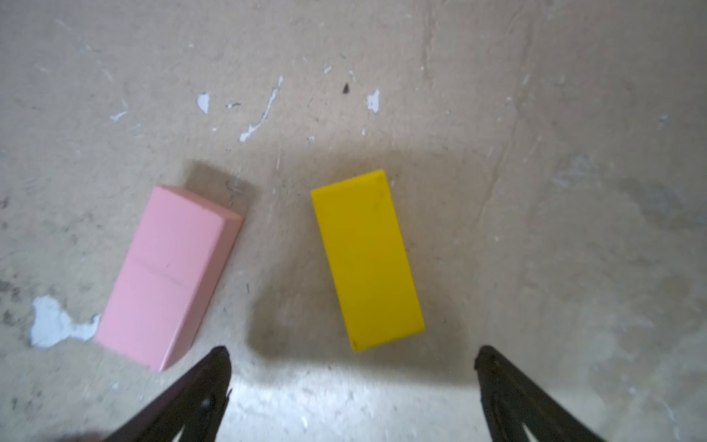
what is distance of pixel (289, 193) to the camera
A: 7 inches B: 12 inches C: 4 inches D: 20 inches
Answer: C
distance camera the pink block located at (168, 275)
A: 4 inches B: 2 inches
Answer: A
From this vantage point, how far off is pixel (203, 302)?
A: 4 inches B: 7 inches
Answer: A
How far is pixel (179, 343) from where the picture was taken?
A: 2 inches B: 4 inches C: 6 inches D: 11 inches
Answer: B
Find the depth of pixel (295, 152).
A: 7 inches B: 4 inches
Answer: B
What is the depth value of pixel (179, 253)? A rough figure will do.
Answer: 4 inches
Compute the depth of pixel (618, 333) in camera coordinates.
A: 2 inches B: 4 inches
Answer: B
